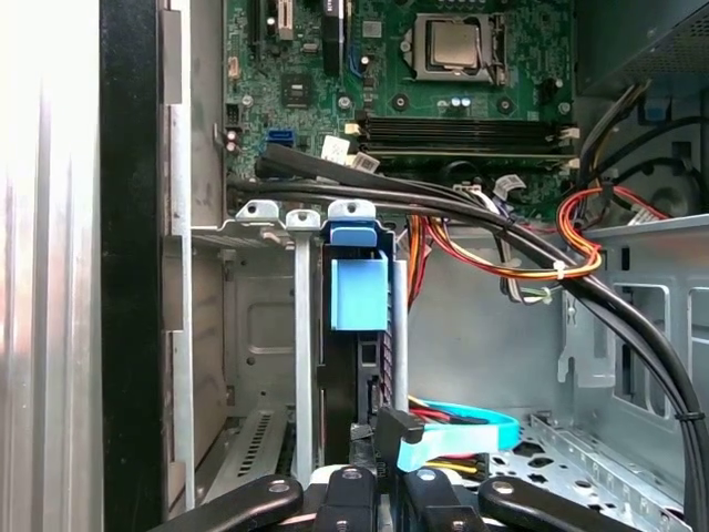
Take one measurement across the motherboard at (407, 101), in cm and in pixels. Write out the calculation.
Actual size: about 24.3 cm
Opposite edges: (225, 101), (572, 101)
Apparent size = 572 - 225 = 347 px
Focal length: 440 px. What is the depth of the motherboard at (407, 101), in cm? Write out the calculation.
Depth = focal length * actual size / apparent size = 440 * 24.3 / 347 = 30.8 cm
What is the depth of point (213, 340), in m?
0.275
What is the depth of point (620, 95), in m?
0.318
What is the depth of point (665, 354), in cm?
20.2
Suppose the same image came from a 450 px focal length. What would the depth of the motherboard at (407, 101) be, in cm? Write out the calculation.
Depth = focal length * actual size / apparent size = 450 * 24.3 / 347 = 31.5 cm
